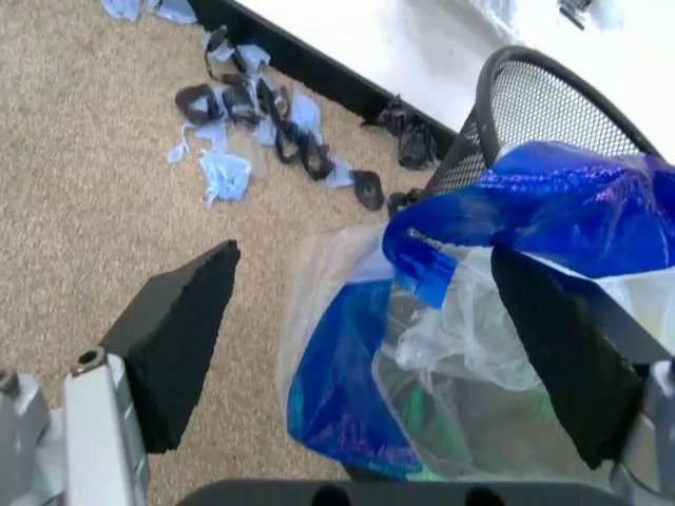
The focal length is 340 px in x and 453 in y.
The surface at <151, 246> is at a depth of 14 in.
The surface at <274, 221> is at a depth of 17 in.
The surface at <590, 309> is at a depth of 3 in.
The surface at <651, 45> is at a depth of 18 in.
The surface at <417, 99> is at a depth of 21 in.
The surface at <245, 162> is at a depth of 17 in.
